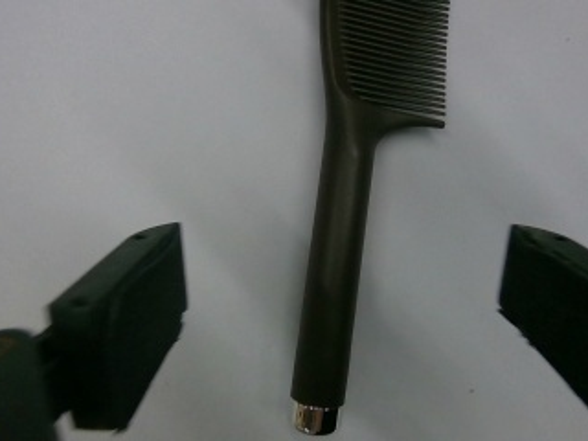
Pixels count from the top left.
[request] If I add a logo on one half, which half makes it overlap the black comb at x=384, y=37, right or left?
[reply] right
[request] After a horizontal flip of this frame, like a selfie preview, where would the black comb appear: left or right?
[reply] left
